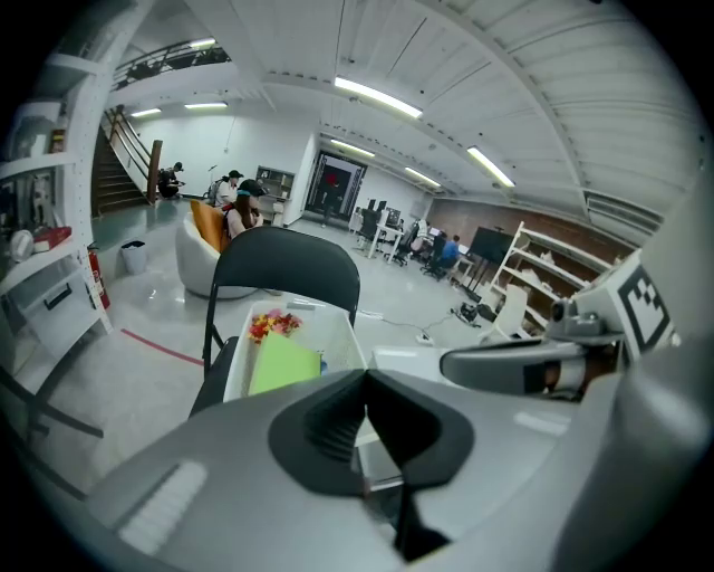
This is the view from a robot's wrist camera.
Distance, the spot at (384, 315) to the spot at (233, 320) (feet)? Answer in JSON.
=> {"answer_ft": 4.5}
How far does the spot at (374, 161) lie from the point of view of this shot (feet)? Answer in JSON.
=> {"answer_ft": 15.6}
What depth would a depth sensor at the camera report for the spot at (233, 320) (feet)? Answer in JSON.
=> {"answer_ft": 3.3}
Tell me whether the spot at (384, 315) is closer to the camera than the spot at (333, 232). Answer in JSON.
=> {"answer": true}
Camera distance of the spot at (310, 203) (feet)? Answer in JSON.
=> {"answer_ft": 17.6}
What distance is the spot at (418, 298) from the camera at (feet)? Answer in JSON.
=> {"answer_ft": 8.2}
Where along the depth axis is the spot at (476, 236), counting from the camera (feet)? Answer in JSON.
=> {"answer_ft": 12.3}
